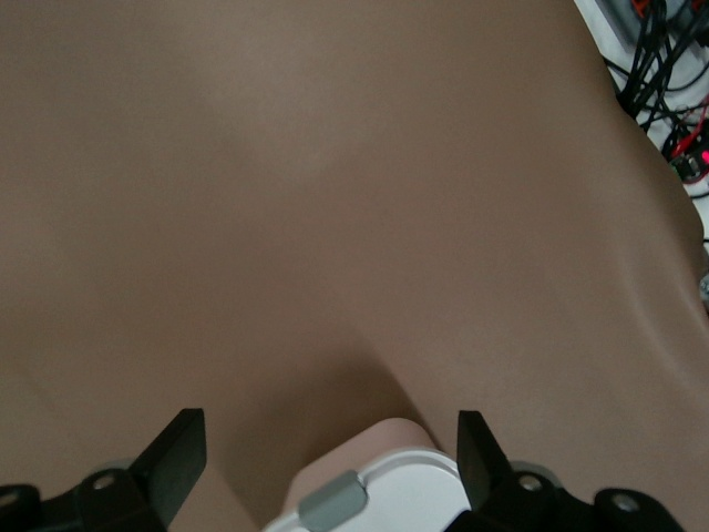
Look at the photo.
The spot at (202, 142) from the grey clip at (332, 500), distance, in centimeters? About 42 cm, straight-line.
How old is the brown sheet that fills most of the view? The photo can't show how old the brown sheet is.
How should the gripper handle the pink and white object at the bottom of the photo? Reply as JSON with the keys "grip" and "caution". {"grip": "hold it by its sides with gentle, even pressure", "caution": "avoid pulling on the grey part, and keep it level in case something is inside"}
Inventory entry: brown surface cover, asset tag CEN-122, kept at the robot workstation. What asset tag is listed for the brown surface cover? CEN-122
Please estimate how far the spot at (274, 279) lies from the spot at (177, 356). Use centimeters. Around 15 cm, point to point.
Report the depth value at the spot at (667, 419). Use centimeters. I'd estimate 57 cm.
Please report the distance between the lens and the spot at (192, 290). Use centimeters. Approximately 52 cm.
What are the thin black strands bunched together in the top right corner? Cables or wires
